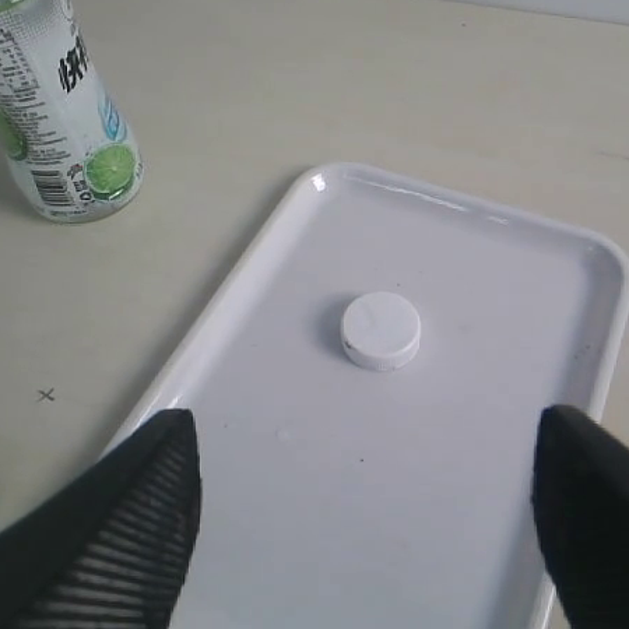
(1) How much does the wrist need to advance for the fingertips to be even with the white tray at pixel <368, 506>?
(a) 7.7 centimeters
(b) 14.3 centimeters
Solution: (b)
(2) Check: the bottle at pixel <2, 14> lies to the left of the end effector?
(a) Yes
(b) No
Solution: (a)
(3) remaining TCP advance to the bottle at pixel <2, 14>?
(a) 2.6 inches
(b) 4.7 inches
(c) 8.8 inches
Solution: (c)
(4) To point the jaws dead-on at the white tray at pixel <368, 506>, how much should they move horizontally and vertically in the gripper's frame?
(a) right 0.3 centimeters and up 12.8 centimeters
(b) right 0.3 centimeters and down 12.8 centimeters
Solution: (b)
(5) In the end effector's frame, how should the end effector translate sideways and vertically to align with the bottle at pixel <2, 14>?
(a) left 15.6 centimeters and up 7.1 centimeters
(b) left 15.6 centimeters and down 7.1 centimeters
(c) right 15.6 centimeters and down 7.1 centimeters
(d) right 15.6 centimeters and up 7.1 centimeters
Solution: (a)
